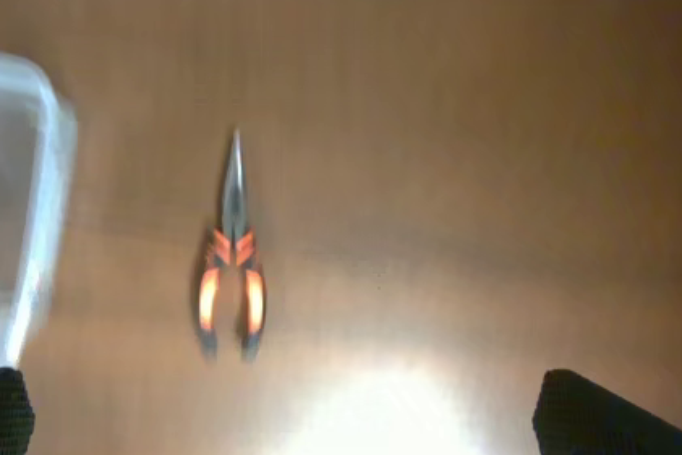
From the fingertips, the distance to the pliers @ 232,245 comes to 31.6 centimeters.
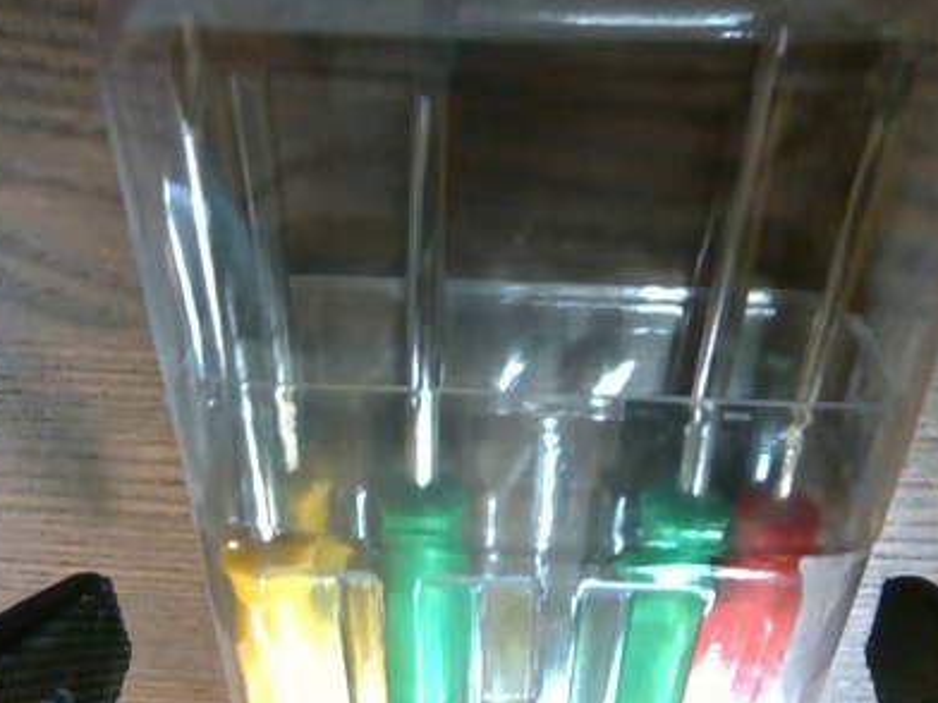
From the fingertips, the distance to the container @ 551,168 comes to 5.4 centimeters.
